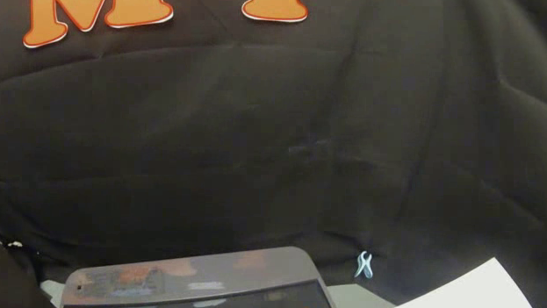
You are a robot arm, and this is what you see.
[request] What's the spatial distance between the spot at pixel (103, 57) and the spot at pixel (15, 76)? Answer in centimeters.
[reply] 24.4 centimeters
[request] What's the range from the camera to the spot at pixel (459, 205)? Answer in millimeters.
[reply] 874 millimeters
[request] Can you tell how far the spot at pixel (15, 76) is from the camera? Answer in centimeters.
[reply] 44.1 centimeters
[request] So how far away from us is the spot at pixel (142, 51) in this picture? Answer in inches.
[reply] 21.9 inches
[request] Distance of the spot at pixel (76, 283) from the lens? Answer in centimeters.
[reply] 28.4 centimeters
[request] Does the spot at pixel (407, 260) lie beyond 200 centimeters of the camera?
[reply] No
